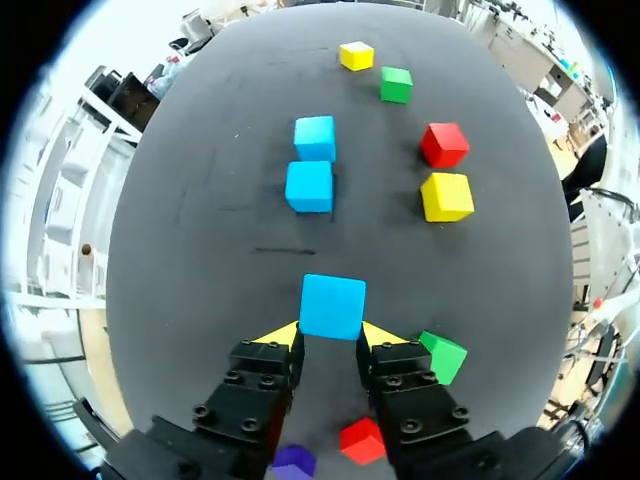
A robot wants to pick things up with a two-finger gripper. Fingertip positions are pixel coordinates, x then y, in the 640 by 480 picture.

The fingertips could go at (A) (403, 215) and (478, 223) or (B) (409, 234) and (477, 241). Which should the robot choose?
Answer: A

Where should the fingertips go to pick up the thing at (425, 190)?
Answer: [[406, 210], [472, 195]]

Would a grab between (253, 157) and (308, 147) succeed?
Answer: No

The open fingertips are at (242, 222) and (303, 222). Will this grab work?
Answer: No

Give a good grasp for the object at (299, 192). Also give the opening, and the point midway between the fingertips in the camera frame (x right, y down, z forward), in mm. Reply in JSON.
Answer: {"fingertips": [[281, 193], [346, 191]], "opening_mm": 53, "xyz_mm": [-13, -42, 165]}

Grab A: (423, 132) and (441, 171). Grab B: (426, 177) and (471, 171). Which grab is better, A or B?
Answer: A

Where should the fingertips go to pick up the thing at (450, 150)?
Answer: [[411, 125], [469, 179]]

